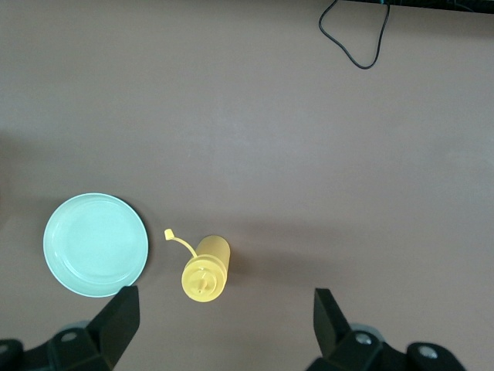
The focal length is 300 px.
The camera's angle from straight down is 2 degrees.
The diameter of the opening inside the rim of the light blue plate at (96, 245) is 18.4 cm.
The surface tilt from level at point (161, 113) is 0 degrees.
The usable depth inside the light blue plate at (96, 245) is 1.6 cm.
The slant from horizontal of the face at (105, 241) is 1 degree.
